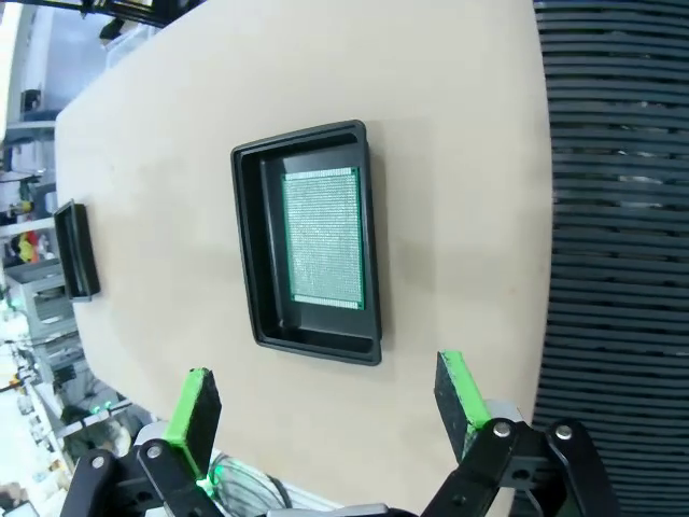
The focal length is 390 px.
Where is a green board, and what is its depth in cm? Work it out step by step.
Pixel: (321, 199)
Endpoints: (319, 171), (328, 305)
Size in pixels = sqrt((328 - 319)^2 + (305 - 171)^2) = 134 px
Physical size ≈ 11.9 cm
Depth = focal length * physical size / size in pixels = 390 * 11.9 / 134 = 34.6 cm
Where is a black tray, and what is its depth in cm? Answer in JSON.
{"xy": [309, 329], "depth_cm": 36.7}
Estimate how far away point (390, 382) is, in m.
0.335
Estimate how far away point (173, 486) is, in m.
0.076
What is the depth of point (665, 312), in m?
0.190
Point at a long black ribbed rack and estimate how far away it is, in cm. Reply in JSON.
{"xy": [616, 56], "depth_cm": 17.7}
